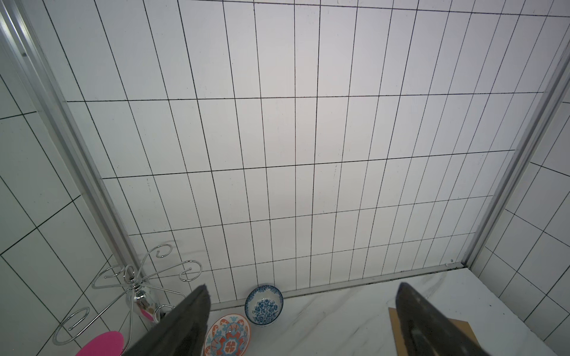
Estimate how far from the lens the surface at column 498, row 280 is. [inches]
28.5
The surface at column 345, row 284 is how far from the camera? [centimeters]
73.2
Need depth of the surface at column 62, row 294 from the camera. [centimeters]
39.1
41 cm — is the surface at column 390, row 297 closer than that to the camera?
no
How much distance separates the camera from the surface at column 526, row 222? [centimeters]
63.5
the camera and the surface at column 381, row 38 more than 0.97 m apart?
no
